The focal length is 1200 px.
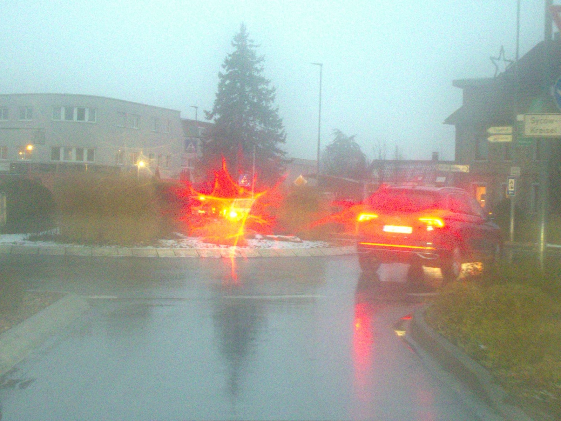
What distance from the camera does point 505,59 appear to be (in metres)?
15.0

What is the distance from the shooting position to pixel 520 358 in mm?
10052

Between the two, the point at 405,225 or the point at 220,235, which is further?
the point at 220,235

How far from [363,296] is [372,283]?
29cm

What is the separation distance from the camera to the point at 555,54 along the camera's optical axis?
48.5ft

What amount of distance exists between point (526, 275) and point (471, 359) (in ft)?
13.9

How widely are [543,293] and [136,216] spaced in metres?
13.0

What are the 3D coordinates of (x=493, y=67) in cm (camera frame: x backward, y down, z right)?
(-1485, -175, 263)

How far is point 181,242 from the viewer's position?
977 inches

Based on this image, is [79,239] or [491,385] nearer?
[491,385]

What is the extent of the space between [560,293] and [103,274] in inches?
475

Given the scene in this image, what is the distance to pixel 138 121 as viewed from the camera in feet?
248

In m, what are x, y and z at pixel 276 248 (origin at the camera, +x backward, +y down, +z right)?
(-25.41, 0.81, -0.08)

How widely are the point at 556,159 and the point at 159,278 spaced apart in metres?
10.6

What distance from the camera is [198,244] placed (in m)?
25.0

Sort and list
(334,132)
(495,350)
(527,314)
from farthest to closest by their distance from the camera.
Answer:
(334,132), (527,314), (495,350)

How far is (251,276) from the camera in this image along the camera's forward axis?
25.5 meters

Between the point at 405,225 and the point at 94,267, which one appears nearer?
the point at 405,225

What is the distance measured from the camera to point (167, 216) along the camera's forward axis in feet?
82.1

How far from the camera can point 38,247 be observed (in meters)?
23.2

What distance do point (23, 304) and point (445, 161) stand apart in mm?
33271

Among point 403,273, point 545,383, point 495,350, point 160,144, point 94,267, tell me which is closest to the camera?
point 545,383

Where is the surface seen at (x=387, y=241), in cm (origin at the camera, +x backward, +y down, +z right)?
(-2116, 54, 188)
